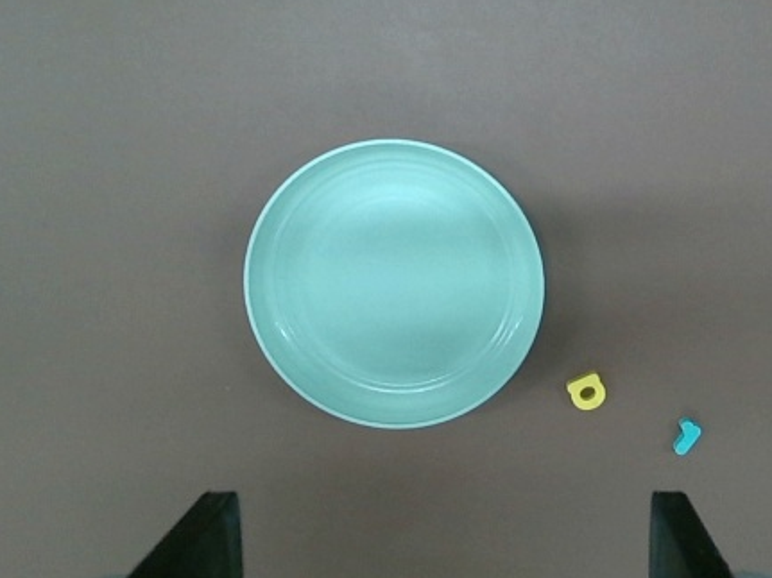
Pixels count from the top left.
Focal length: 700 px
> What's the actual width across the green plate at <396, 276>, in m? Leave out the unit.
0.198
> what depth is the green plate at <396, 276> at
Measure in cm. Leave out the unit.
47.9
